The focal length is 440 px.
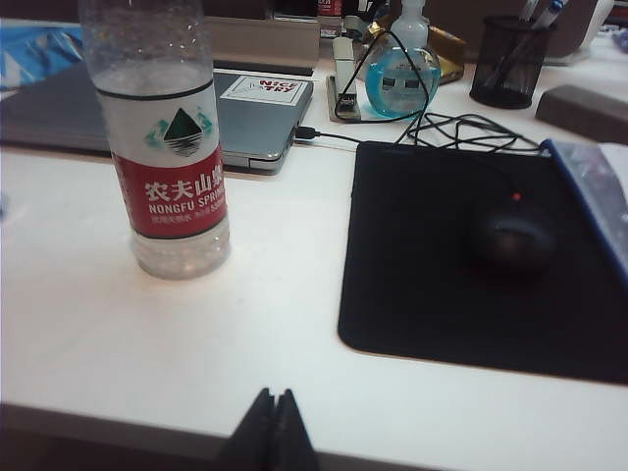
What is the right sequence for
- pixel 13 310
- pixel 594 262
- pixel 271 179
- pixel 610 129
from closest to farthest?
pixel 13 310 < pixel 594 262 < pixel 271 179 < pixel 610 129

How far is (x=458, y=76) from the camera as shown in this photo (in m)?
0.680

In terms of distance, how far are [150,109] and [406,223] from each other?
0.702ft

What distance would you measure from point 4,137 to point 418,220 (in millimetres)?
405

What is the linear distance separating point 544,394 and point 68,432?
24.8 centimetres

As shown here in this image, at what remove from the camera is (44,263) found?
30.9 cm

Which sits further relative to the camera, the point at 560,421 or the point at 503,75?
the point at 503,75

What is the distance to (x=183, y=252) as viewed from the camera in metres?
0.287

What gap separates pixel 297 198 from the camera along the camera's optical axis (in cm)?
39.2

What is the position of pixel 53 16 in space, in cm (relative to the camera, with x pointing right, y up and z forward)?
(-47.3, 38.7, 79.2)

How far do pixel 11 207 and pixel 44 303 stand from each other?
0.130m

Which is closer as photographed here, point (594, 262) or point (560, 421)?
point (560, 421)

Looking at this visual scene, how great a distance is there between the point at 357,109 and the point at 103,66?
362mm

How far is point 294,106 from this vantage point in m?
0.511

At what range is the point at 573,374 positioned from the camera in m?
0.252

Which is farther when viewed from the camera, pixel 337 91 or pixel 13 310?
pixel 337 91

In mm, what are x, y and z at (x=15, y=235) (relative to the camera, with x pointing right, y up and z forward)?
(-226, -1, 333)

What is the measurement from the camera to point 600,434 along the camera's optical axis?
0.738ft

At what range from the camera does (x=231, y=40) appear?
2.406 ft

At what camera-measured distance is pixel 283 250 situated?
332 millimetres

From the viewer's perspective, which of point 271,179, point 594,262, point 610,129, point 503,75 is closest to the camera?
point 594,262

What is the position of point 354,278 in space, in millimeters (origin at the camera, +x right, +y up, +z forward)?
(24, -30, 308)

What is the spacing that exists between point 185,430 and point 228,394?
0.085 ft
